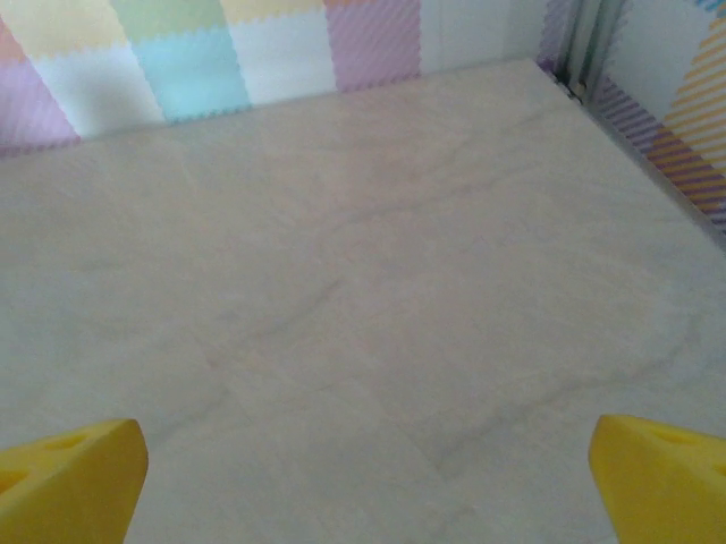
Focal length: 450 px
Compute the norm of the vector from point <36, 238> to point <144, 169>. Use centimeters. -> 10.3 cm.
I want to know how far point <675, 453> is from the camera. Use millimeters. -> 71 mm.
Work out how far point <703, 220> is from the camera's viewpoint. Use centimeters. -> 35.2 cm.
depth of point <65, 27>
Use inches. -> 14.7 in.
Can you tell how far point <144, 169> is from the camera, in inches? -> 15.7 in.
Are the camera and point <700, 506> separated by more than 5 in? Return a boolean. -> False
